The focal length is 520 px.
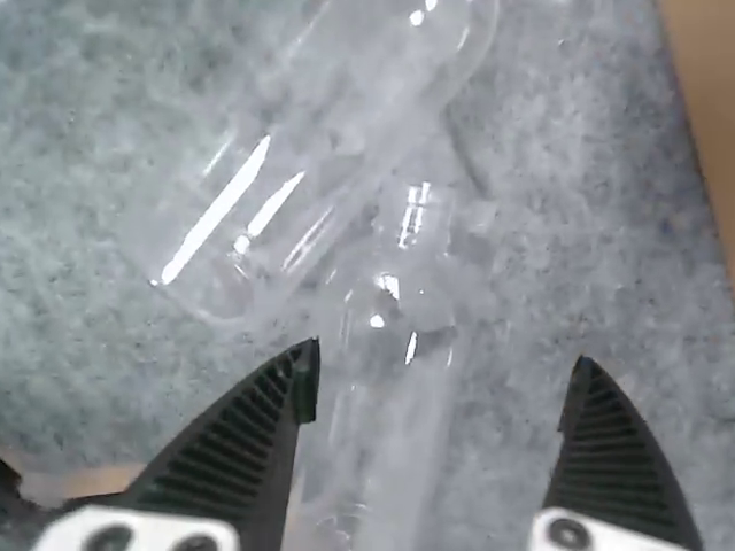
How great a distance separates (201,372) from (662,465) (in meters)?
0.122

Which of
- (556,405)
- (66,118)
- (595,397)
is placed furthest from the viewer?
(556,405)

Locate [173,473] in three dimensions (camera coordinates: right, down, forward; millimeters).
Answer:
(-34, 32, 86)

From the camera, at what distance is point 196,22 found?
0.131 metres

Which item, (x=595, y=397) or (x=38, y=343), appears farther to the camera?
(x=38, y=343)

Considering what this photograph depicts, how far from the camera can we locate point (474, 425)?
170 millimetres

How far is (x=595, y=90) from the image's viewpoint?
14.5 cm

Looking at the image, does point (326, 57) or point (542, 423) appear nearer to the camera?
point (326, 57)

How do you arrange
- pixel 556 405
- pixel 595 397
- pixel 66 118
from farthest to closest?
pixel 556 405, pixel 66 118, pixel 595 397

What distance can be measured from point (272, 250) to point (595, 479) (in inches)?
3.91

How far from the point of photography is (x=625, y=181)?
153 millimetres

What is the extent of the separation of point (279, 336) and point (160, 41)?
0.279ft

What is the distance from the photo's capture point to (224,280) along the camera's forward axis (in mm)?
149

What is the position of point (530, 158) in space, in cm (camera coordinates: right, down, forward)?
(4.3, -3.4, 14.8)

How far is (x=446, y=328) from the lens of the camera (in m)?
0.160

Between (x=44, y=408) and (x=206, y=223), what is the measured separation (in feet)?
0.245

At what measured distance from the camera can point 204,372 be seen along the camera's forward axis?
156 millimetres

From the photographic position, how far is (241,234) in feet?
0.479

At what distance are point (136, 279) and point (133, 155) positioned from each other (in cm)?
3.4

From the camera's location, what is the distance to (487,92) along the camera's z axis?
142 millimetres

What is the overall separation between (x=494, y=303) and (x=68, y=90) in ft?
0.427

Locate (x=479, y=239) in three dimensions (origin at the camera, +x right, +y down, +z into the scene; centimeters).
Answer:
(3.0, -1.1, 15.3)
